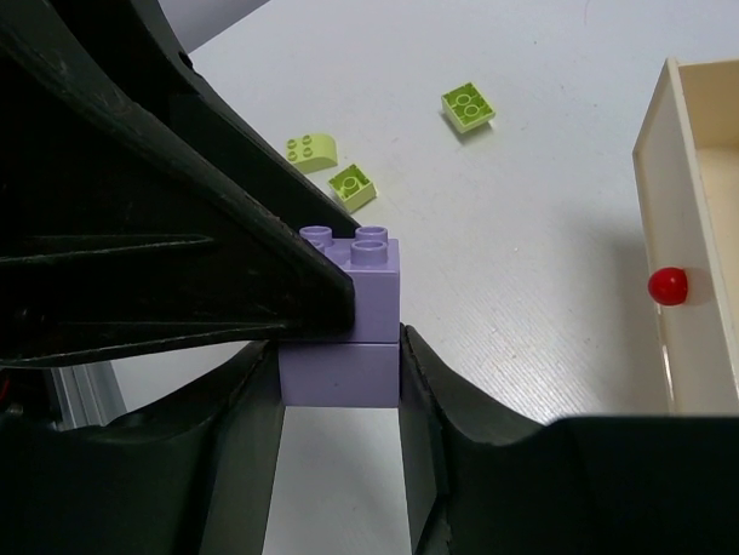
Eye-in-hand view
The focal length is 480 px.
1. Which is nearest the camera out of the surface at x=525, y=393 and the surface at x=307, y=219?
The surface at x=307, y=219.
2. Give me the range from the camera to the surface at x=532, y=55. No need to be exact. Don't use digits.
Forty-eight centimetres.
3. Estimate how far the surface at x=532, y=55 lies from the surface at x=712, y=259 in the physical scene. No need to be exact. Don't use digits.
Thirty-five centimetres.
